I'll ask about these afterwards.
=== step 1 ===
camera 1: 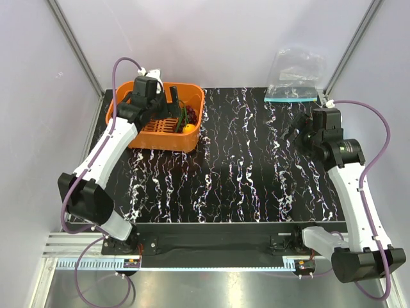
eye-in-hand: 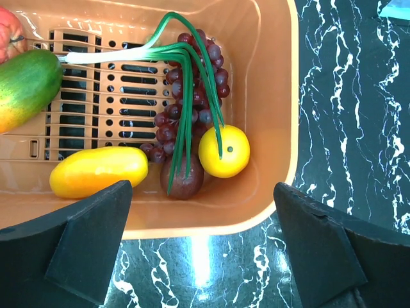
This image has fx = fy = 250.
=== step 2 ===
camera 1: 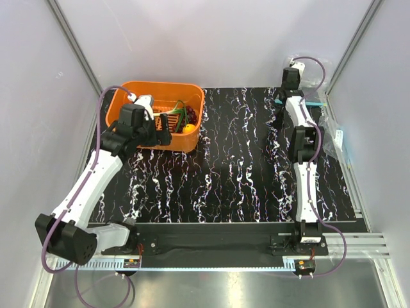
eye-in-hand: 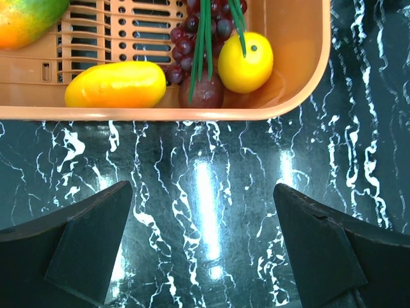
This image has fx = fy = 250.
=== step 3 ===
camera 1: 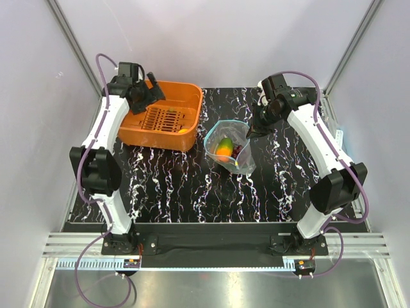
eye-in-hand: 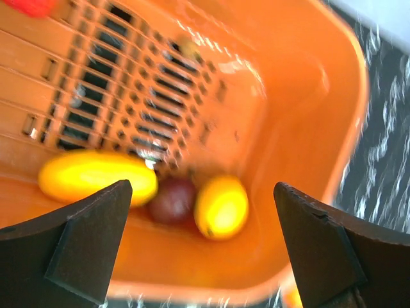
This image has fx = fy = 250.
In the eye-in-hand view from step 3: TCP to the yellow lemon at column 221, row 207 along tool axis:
0.066m
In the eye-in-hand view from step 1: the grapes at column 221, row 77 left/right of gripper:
Right
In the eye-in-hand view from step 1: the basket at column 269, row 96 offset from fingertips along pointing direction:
0.154m
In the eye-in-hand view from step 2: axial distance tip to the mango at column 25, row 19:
0.193m
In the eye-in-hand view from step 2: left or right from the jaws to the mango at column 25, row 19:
Left
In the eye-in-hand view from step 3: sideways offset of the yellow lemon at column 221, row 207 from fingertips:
0.020m right
